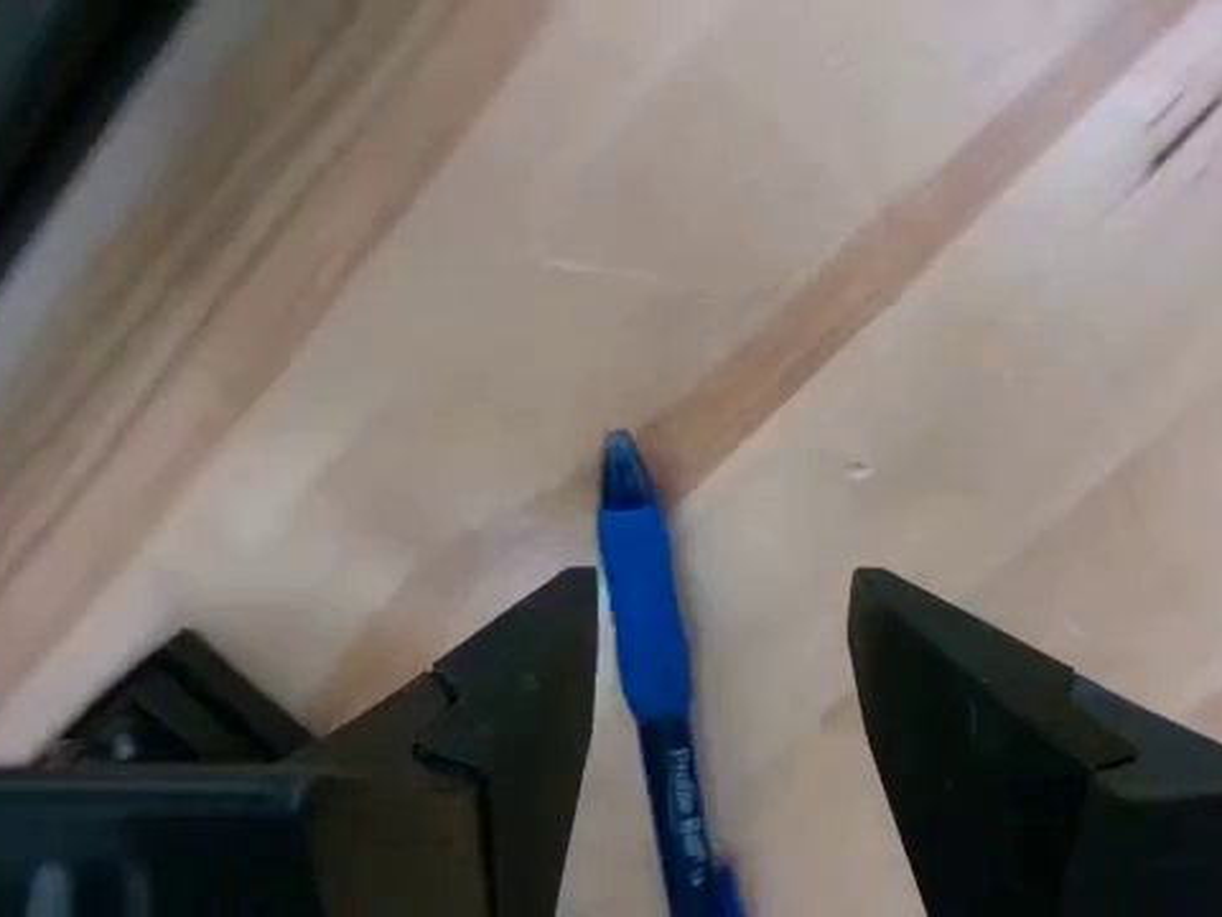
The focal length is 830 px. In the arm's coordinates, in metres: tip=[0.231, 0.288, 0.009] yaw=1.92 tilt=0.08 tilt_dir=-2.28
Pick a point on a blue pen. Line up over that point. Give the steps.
Blue pen: at (655, 648)
Going straight down, the gripper lands at: (733, 556)
Offset right in the image ≈ -0.012 m
Offset up in the image ≈ -0.012 m
Image right, in the arm's axes = (cos(yaw), sin(yaw)) = (cos(1.92), sin(1.92)) = (-0.342, 0.940)
Image up, in the arm's axes = (-sin(yaw), cos(yaw)) = (-0.940, -0.342)
Move = offset right × image right + offset up × image up = -0.012 × (-0.342, 0.940) + (-0.012) × (-0.940, -0.342) = (0.015, -0.007) m
Target = tip + move = (0.231, 0.288) + (0.015, -0.007) = (0.246, 0.281) m
Distance to move = √(0.015² + (-0.007)²) = 0.017 m
Lined up already (within 0.02 m)? 0.017 < 0.02, so yes
